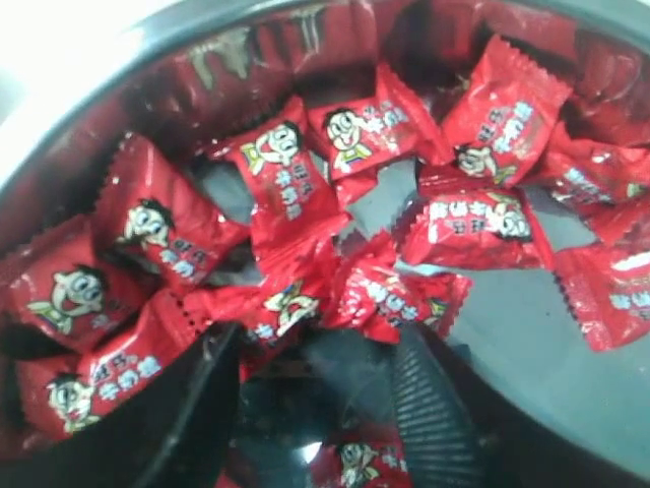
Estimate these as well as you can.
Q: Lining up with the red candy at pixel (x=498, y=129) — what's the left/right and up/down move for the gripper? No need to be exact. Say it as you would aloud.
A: right: five centimetres, up: five centimetres
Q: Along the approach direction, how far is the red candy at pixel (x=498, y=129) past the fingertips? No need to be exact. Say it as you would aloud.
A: three centimetres
